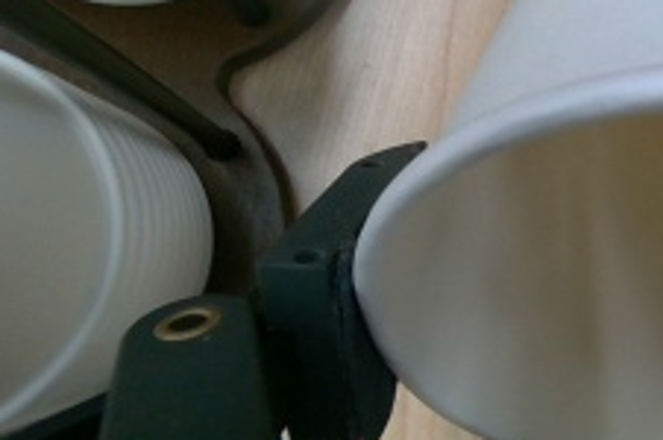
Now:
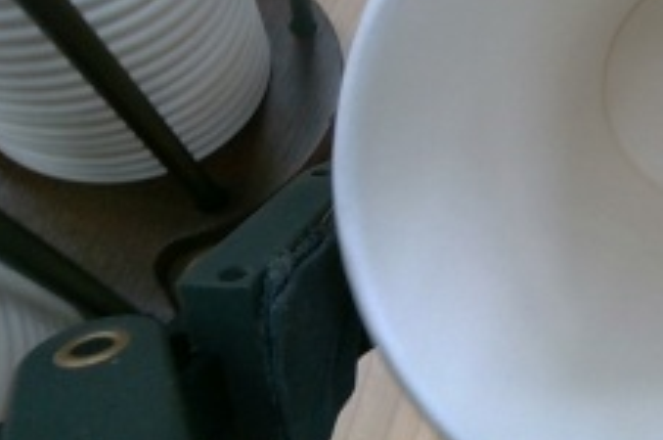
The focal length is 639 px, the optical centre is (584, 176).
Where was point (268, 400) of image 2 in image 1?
on the gripper
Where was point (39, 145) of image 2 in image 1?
out of view
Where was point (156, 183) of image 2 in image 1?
[197, 0]
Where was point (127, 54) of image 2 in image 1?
out of view
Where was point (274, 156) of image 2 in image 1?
out of view
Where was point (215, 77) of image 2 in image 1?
out of view
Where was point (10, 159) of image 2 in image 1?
out of view
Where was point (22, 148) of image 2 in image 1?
out of view
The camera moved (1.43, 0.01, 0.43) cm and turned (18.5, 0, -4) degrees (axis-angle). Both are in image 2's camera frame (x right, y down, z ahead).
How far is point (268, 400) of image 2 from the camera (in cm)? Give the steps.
In image 1: it moves with the camera, so can't triangulate
Depth by eye ≈ 6.0 cm
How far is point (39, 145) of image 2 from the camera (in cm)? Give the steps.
In image 1: out of view, so can't triangulate
Depth by eye ≈ 15.3 cm
